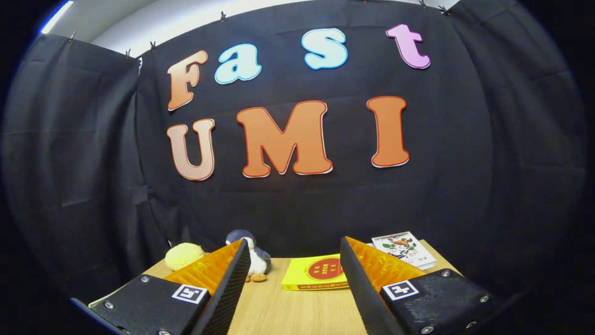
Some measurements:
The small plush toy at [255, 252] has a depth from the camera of sixty-two centimetres.
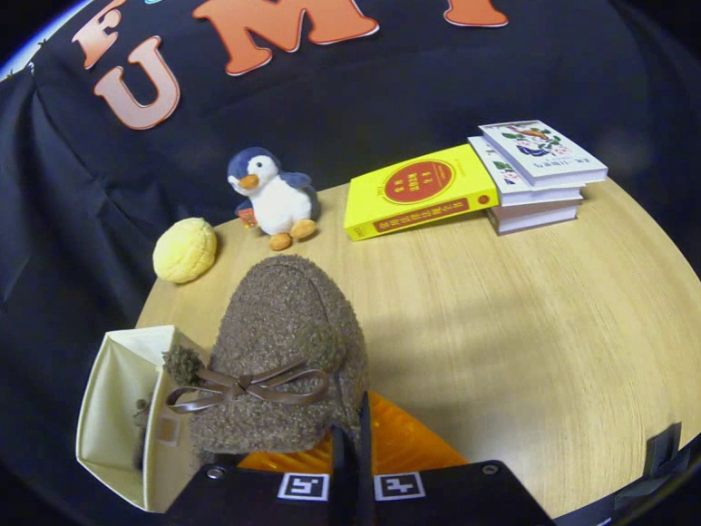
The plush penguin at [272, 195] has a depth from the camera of fifty-four centimetres.
